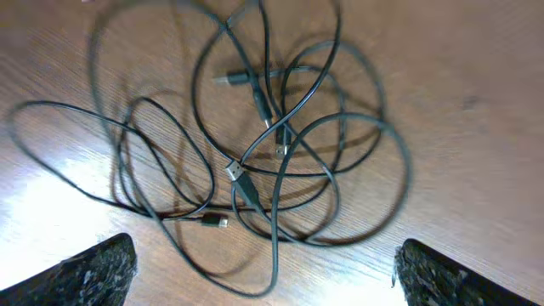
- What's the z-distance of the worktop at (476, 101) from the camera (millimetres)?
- 214 millimetres
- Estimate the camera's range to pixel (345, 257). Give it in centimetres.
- 24.8 centimetres
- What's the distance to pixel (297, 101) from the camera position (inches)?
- 8.9 inches
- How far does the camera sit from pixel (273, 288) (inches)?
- 10.3 inches
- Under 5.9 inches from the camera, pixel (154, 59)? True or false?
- false
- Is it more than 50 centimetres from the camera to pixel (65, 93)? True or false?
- false
